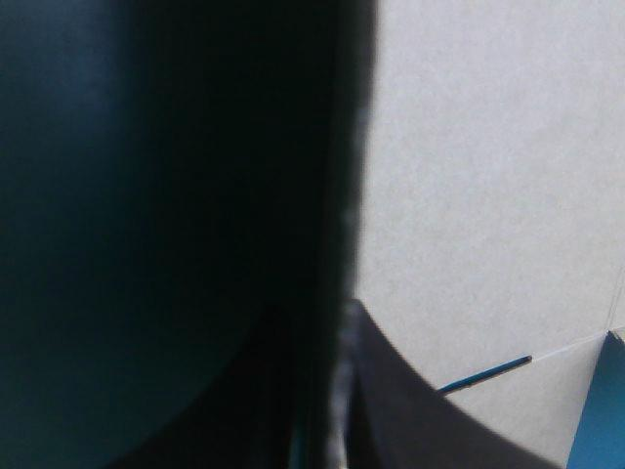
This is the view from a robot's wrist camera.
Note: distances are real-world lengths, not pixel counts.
I want to know how far the spot at [619, 261] is from the spot at [567, 104].
Answer: 103 mm
So how far away from us is the spot at [392, 94] in this picture?
Answer: 151 mm
Give me the difference in range between the spot at [609, 314] and the spot at [502, 117], the first being farther.
Answer: 81 mm
Check whether the distance from the camera to the spot at [567, 104] exceeds 100 mm. Answer yes or no.
Answer: yes
How far apart are the spot at [229, 398] and the spot at [609, 314] in real space, point to point?
Answer: 251 mm
How far away from the viewer does the spot at [229, 398] sit?
Answer: 76 mm
